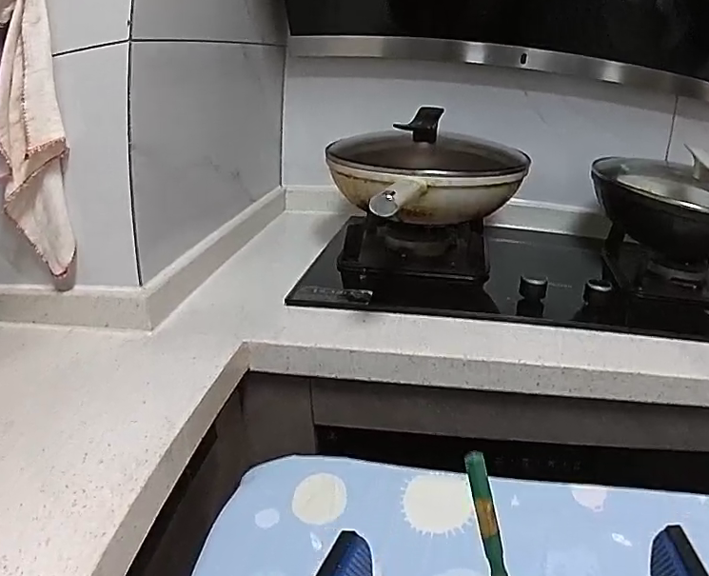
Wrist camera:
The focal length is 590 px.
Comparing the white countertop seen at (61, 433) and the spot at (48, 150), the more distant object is the spot at (48, 150).
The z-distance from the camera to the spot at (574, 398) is 65.7 centimetres.
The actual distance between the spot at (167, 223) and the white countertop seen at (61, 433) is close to 33.9 centimetres.
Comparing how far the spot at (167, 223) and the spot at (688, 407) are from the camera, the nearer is the spot at (688, 407).
